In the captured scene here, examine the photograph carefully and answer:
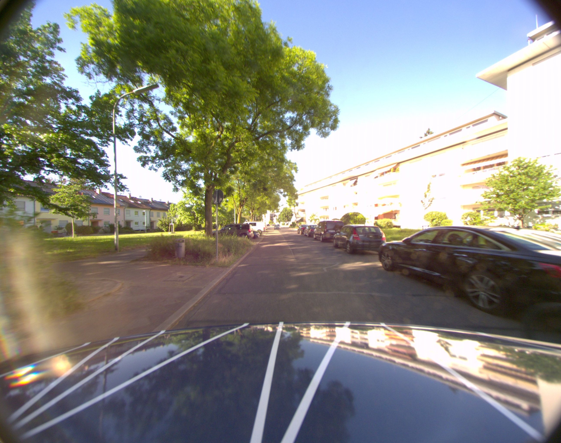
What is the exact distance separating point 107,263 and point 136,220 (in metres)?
50.5

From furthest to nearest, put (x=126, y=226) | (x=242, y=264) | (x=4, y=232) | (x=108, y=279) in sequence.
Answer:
(x=126, y=226), (x=242, y=264), (x=108, y=279), (x=4, y=232)

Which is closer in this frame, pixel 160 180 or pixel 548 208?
pixel 160 180

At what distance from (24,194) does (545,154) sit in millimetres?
42718

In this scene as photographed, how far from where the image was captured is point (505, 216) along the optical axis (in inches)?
898

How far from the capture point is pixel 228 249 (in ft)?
30.8

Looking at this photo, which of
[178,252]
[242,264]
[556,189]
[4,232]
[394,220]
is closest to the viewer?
[4,232]

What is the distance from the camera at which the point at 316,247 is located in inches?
569

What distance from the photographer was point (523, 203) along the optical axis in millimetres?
17689

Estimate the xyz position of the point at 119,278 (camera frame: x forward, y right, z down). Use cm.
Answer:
(610, -501, 168)

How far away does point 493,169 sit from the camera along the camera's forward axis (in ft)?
87.6

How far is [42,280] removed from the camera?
3.55 m

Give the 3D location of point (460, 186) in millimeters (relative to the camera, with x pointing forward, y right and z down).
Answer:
(25680, 23305, -4879)

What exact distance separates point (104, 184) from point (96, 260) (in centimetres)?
732

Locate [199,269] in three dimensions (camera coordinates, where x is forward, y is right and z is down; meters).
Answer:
(7.25, -3.02, 1.68)

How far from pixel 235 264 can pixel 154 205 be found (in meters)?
60.5

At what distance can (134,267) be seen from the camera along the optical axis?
24.7ft

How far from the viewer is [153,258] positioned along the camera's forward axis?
28.4 ft

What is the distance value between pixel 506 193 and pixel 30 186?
3914cm

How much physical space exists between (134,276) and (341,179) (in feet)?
152

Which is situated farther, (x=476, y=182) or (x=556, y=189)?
(x=476, y=182)

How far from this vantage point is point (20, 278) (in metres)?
3.24

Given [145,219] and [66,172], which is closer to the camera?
[66,172]
